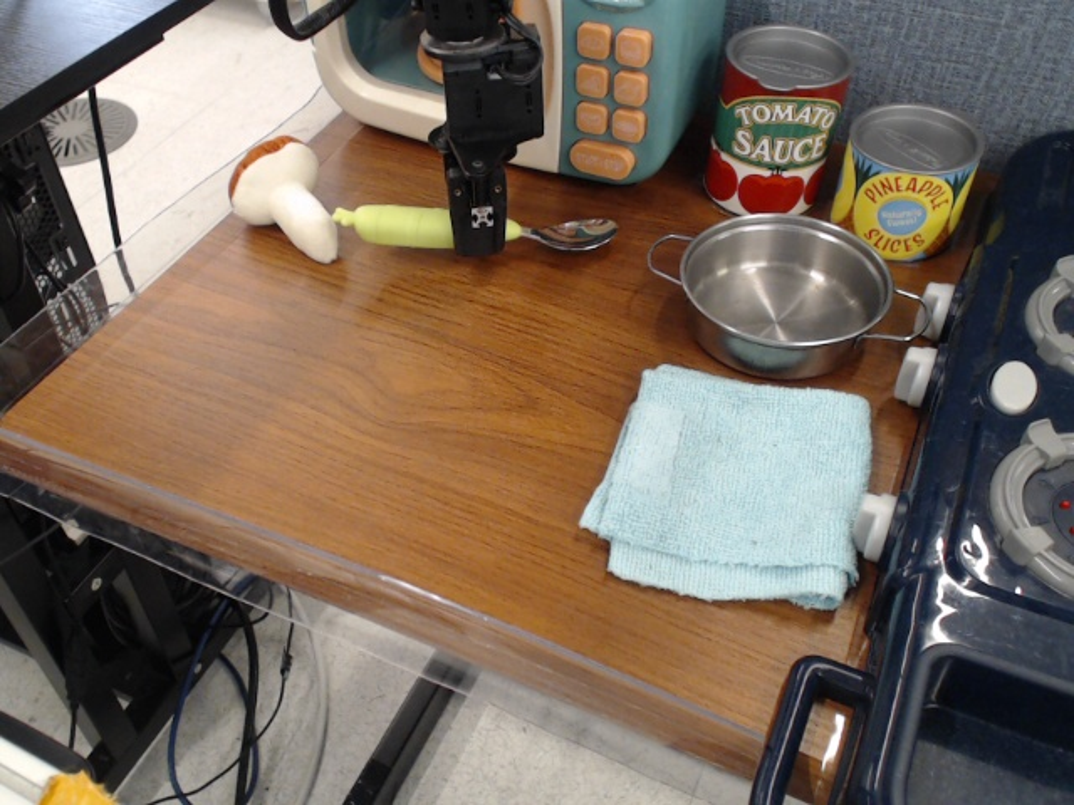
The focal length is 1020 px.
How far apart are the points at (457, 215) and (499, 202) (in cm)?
2.2
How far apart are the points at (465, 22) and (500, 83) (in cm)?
3.2
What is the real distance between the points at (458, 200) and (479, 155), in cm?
2.8
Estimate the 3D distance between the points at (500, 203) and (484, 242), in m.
0.03
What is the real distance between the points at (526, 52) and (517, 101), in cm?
2.4
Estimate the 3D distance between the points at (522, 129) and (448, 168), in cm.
5.6
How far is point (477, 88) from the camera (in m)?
0.48
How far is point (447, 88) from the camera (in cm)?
48.0
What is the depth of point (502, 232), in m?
0.52
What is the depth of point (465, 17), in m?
0.46
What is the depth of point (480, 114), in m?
0.49
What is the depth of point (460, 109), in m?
0.49
